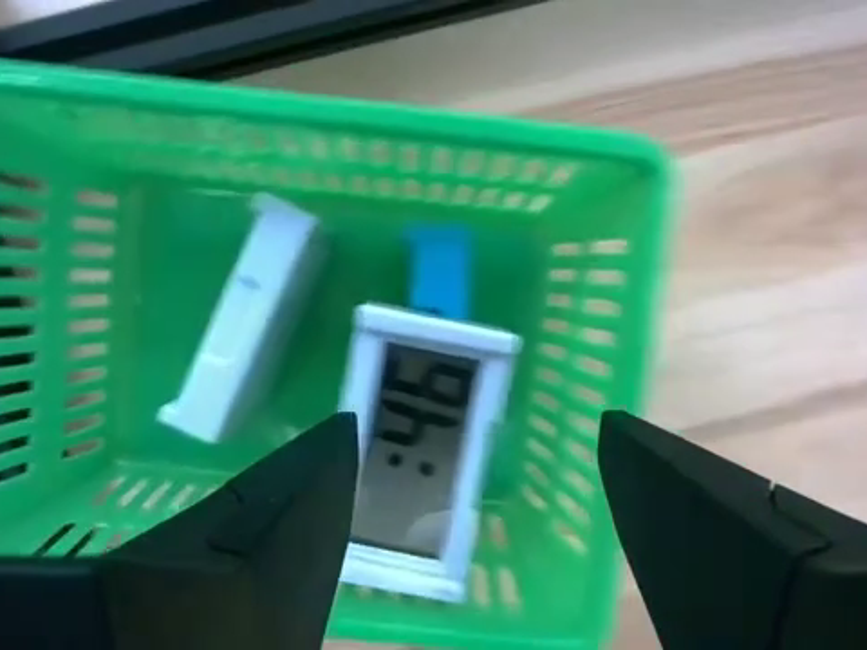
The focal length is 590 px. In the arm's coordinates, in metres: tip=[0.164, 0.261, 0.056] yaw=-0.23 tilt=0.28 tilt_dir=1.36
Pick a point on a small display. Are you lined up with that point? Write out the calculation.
Small display: pixel (423, 443)
Spot straight below the gripper: (477, 414)
Gap right in the picture ≈ -0.012 m
Gap up in the picture ≈ -0.008 m
Picture right, in the arm's axes = (cos(yaw), sin(yaw)) = (cos(-0.23), sin(-0.23)) = (0.974, -0.228)
Picture up, in the arm's axes = (-sin(yaw), cos(yaw)) = (0.228, 0.974)
Move = gap right * picture right + gap up * picture up = -0.012 * (0.974, -0.228) + (-0.008) * (0.228, 0.974) = (-0.014, -0.005) m
Target = tip + move = (0.164, 0.261) + (-0.014, -0.005) = (0.150, 0.256) m
Length of the move = sqrt((-0.014)^2 + (-0.005)^2) = 0.015 m
Lined up (within 0.02 m)? 0.015 < 0.02, so yes
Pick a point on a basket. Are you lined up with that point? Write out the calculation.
Basket: pixel (298, 109)
Spot straight below the gripper: (477, 414)
Gap right in the picture ≈ -0.035 m
Gap up in the picture ≈ 0.062 m
Picture right, in the arm's axes = (cos(yaw), sin(yaw)) = (cos(-0.23), sin(-0.23)) = (0.974, -0.228)
Picture up, in the arm's axes = (-sin(yaw), cos(yaw)) = (0.228, 0.974)
Move = gap right * picture right + gap up * picture up = -0.035 * (0.974, -0.228) + 0.062 * (0.228, 0.974) = (-0.020, 0.068) m
Target = tip + move = (0.164, 0.261) + (-0.020, 0.068) = (0.144, 0.329) m
Length of the move = sqrt((-0.020)^2 + 0.068^2) = 0.071 m
Lined up (within 0.02 m)? 0.071 >= 0.02, so no
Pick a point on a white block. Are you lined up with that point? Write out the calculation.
White block: pixel (239, 324)
Spot straight below the gripper: (477, 414)
Gap right in the picture ≈ -0.056 m
Gap up in the picture ≈ 0.019 m
Picture right, in the arm's axes = (cos(yaw), sin(yaw)) = (cos(-0.23), sin(-0.23)) = (0.974, -0.228)
Picture up, in the arm's axes = (-sin(yaw), cos(yaw)) = (0.228, 0.974)
Move = gap right * picture right + gap up * picture up = -0.056 * (0.974, -0.228) + 0.019 * (0.228, 0.974) = (-0.050, 0.031) m
Target = tip + move = (0.164, 0.261) + (-0.050, 0.031) = (0.114, 0.292) m
Length of the move = sqrt((-0.050)^2 + 0.031^2) = 0.059 m
Lined up (within 0.02 m)? 0.059 >= 0.02, so no
